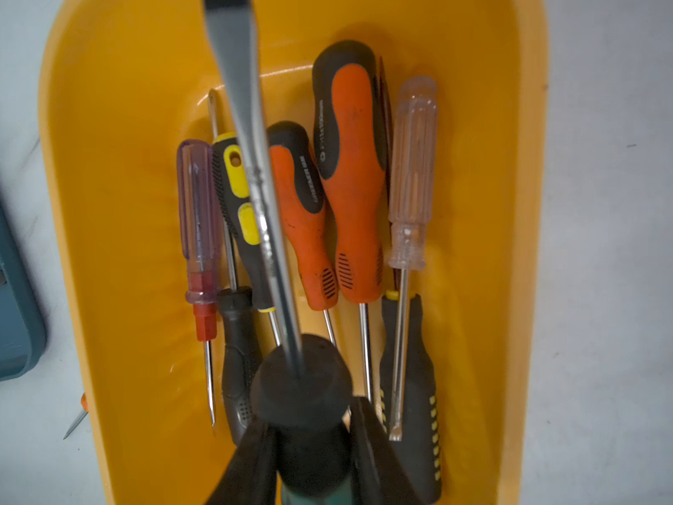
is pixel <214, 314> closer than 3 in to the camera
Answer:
nope
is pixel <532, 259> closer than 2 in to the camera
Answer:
nope
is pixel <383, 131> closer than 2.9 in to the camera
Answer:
nope
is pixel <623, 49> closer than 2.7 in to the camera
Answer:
nope
